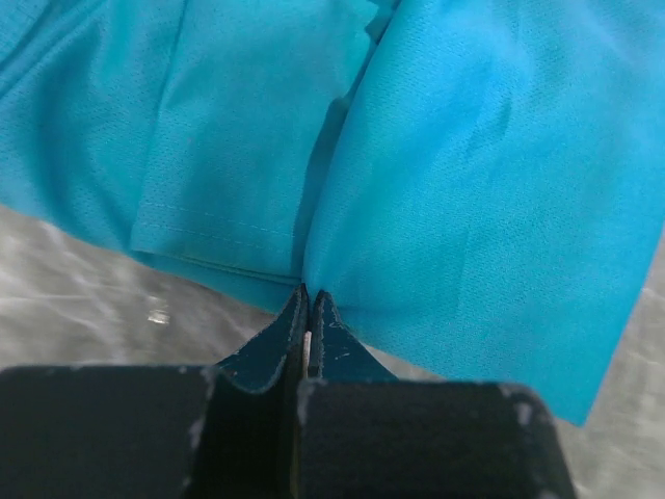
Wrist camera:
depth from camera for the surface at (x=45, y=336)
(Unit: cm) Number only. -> 13.6
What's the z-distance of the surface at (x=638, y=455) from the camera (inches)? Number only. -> 8.5
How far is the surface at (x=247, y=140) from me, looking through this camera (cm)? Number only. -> 14.3
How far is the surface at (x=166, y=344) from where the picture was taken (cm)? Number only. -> 14.7
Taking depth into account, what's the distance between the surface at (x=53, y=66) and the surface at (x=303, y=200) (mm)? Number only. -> 89
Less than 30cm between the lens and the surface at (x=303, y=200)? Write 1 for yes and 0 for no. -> 1
